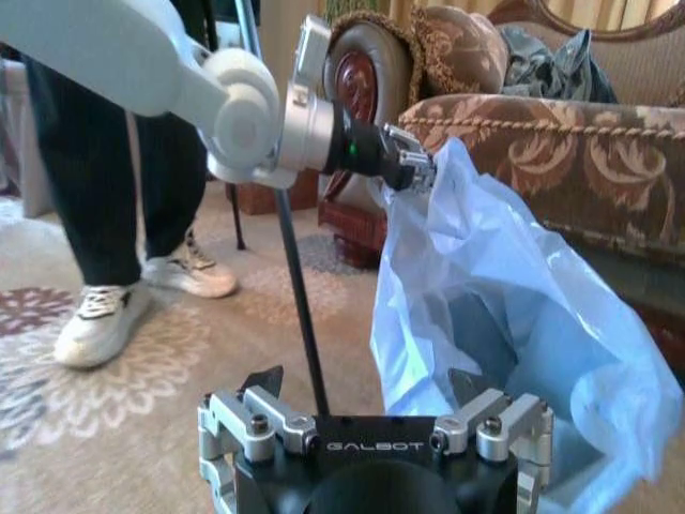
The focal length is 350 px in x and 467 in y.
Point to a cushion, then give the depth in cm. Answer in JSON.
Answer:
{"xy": [450, 44], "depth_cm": 100.8}

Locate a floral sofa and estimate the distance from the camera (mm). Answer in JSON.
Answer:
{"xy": [578, 149], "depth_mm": 742}

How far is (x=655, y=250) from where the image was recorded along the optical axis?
677mm

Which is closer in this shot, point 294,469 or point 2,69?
point 294,469

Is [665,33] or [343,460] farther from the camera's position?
[665,33]

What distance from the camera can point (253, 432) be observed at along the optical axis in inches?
4.88

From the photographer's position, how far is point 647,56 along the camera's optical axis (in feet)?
4.347

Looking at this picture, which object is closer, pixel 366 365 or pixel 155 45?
pixel 155 45

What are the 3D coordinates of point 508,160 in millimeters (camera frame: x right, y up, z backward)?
(383, 186, -821)

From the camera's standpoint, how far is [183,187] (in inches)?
37.21

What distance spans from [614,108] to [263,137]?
77.2 centimetres

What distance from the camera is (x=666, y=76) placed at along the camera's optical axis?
4.190ft

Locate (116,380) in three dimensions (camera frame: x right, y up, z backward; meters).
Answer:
(-0.450, -0.169, -0.673)

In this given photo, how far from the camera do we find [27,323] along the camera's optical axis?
0.788 metres

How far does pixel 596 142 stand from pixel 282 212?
66.0 cm

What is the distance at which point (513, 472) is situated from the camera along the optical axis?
117 millimetres

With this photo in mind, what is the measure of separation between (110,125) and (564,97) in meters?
1.326

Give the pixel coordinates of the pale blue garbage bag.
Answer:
(503, 310)

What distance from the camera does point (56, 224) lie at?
1.313 metres

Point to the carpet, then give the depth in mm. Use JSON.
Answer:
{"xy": [119, 429], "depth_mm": 580}

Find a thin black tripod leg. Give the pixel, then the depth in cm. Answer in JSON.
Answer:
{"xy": [301, 310], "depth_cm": 60.5}

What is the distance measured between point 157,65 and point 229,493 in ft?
0.926
